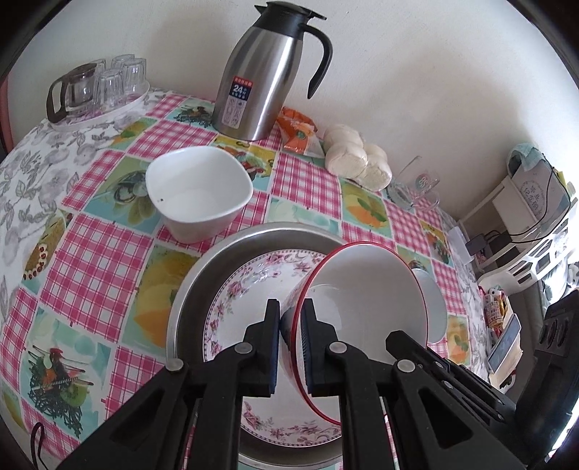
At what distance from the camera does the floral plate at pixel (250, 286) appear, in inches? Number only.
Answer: 8
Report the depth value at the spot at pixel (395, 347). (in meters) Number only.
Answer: 0.14
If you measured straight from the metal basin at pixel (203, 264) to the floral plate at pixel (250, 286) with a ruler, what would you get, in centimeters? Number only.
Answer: 5
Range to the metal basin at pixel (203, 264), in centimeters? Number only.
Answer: 16
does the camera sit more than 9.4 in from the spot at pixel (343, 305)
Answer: No
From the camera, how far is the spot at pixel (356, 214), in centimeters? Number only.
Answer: 38
